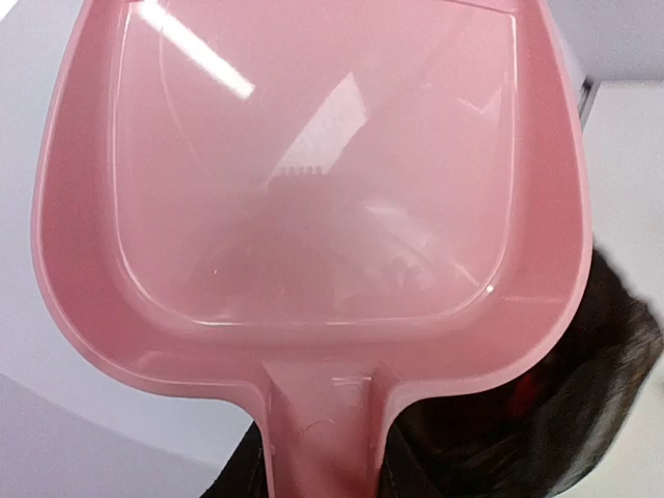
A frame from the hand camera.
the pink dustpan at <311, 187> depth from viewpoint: 10.2 cm.
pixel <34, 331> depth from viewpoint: 36.2 cm.
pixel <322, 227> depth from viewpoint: 10.2 cm.
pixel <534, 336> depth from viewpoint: 7.6 cm.
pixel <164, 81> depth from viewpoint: 10.1 cm.
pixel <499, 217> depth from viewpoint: 10.1 cm.
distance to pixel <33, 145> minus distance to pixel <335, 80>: 23.2 cm.
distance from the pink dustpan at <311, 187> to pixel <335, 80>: 3.5 cm.
